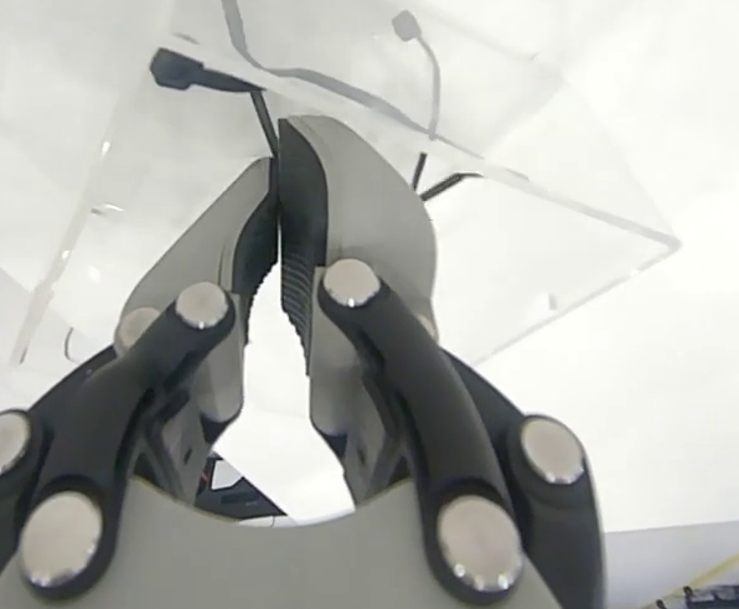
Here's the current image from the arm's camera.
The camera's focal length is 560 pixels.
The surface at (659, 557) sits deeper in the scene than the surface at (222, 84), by 433 centimetres.
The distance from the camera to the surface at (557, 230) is 17 centimetres.
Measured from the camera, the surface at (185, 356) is 8 centimetres away.
